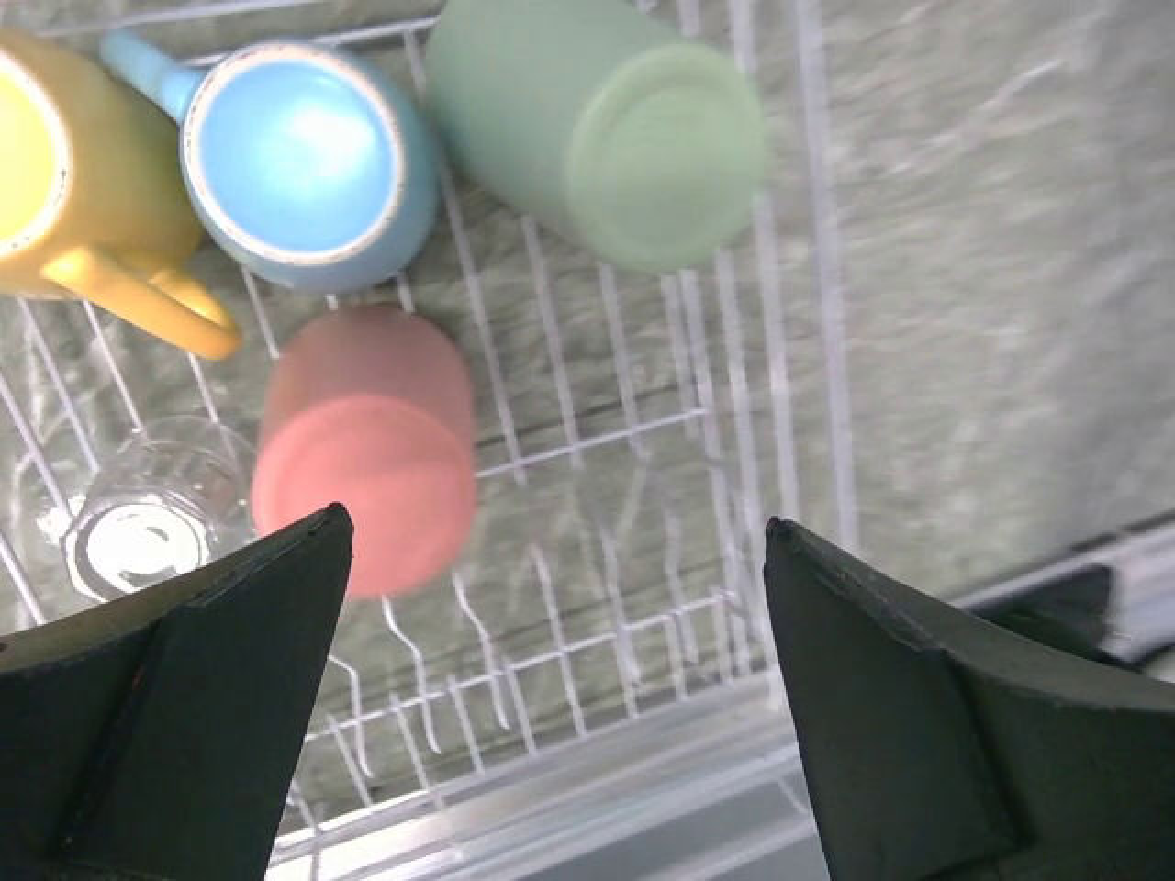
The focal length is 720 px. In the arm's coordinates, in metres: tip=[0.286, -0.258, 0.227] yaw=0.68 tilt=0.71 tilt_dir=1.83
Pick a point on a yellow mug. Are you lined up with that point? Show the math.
Yellow mug: at (100, 224)
Where the gripper would land if it went straight down: (485, 446)
Gap right in the picture ≈ -0.101 m
Gap up in the picture ≈ 0.064 m
Picture right, in the arm's axes = (cos(yaw), sin(yaw)) = (cos(0.68), sin(0.68)) = (0.778, 0.629)
Picture up, in the arm's axes = (-sin(yaw), cos(yaw)) = (-0.629, 0.778)
Move = gap right × picture right + gap up × picture up = -0.101 × (0.778, 0.629) + 0.064 × (-0.629, 0.778) = (-0.119, -0.014) m
New position = tip + move = (0.286, -0.258) + (-0.119, -0.014) = (0.167, -0.272) m
Length of the move = √((-0.119)² + (-0.014)²) = 0.120 m
Lined up (within 0.02 m)? 0.120 ≥ 0.02, so no
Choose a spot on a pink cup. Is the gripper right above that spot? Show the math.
Pink cup: at (369, 399)
Where the gripper would land if it went straight down: (485, 446)
Gap right in the picture ≈ -0.033 m
Gap up in the picture ≈ 0.018 m
Picture right, in the arm's axes = (cos(yaw), sin(yaw)) = (cos(0.68), sin(0.68)) = (0.778, 0.629)
Picture up, in the arm's axes = (-sin(yaw), cos(yaw)) = (-0.629, 0.778)
Move = gap right × picture right + gap up × picture up = -0.033 × (0.778, 0.629) + 0.018 × (-0.629, 0.778) = (-0.037, -0.007) m
New position = tip + move = (0.286, -0.258) + (-0.037, -0.007) = (0.249, -0.265) m
Length of the move = √((-0.037)² + (-0.007)²) = 0.038 m
Lined up (within 0.02 m)? 0.038 ≥ 0.02, so no
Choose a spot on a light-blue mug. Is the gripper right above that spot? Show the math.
Light-blue mug: at (307, 160)
Where the gripper would land if it went straight down: (485, 446)
Gap right in the picture ≈ -0.045 m
Gap up in the picture ≈ 0.081 m
Picture right, in the arm's axes = (cos(yaw), sin(yaw)) = (cos(0.68), sin(0.68)) = (0.778, 0.629)
Picture up, in the arm's axes = (-sin(yaw), cos(yaw)) = (-0.629, 0.778)
Move = gap right × picture right + gap up × picture up = -0.045 × (0.778, 0.629) + 0.081 × (-0.629, 0.778) = (-0.086, 0.035) m
New position = tip + move = (0.286, -0.258) + (-0.086, 0.035) = (0.200, -0.223) m
Length of the move = √((-0.086)² + 0.035²) = 0.093 m
Lined up (within 0.02 m)? 0.093 ≥ 0.02, so no
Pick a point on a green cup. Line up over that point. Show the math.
Green cup: at (610, 127)
Where the gripper would land if it went straight down: (485, 446)
Gap right in the picture ≈ 0.028 m
Gap up in the picture ≈ 0.087 m
Picture right, in the arm's axes = (cos(yaw), sin(yaw)) = (cos(0.68), sin(0.68)) = (0.778, 0.629)
Picture up, in the arm's axes = (-sin(yaw), cos(yaw)) = (-0.629, 0.778)
Move = gap right × picture right + gap up × picture up = 0.028 × (0.778, 0.629) + 0.087 × (-0.629, 0.778) = (-0.033, 0.085) m
New position = tip + move = (0.286, -0.258) + (-0.033, 0.085) = (0.253, -0.173) m
Length of the move = √((-0.033)² + 0.085²) = 0.091 m
Already lined up (within 0.02 m)? 0.091 ≥ 0.02, so no
